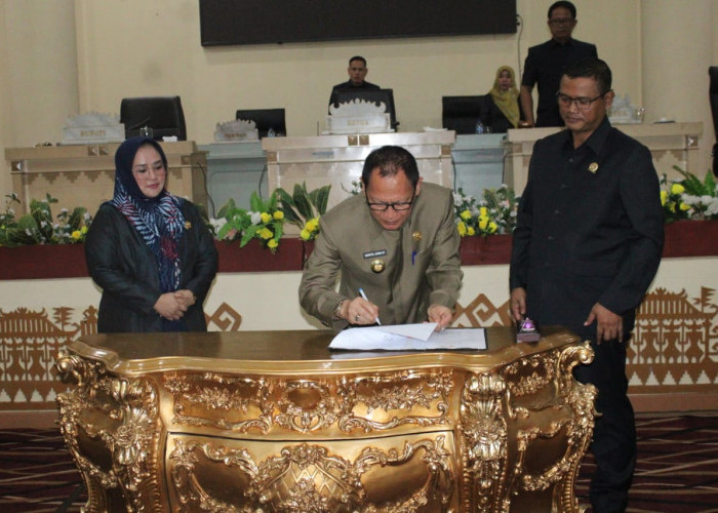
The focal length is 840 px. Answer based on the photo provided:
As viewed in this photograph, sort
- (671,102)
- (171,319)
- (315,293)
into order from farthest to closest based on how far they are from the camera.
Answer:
(671,102) → (171,319) → (315,293)

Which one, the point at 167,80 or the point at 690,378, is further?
the point at 167,80

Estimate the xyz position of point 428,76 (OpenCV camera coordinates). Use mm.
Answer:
(798, -2075, 9703)

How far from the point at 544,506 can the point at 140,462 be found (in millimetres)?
1065

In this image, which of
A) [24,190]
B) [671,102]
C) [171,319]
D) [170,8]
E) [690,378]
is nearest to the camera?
[171,319]

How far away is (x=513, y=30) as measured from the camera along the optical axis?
941cm

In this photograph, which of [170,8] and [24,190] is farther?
[170,8]

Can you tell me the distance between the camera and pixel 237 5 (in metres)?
9.54

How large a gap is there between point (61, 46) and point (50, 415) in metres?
5.66

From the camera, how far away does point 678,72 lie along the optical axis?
27.1ft

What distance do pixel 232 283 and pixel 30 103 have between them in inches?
220

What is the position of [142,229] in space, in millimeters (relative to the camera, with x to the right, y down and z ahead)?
(-786, -99, 3051)

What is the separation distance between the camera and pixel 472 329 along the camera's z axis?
239cm

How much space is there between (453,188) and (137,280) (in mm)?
4705

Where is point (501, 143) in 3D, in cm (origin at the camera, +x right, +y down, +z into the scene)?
(118, -94, 701)

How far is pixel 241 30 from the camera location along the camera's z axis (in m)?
9.60

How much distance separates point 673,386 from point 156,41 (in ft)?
25.4

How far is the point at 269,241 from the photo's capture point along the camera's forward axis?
13.1 feet

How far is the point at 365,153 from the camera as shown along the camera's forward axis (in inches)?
253

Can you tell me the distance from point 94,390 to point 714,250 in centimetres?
294

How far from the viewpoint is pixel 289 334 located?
2484mm

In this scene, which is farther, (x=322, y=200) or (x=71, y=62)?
(x=71, y=62)

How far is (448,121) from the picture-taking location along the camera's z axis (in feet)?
27.2
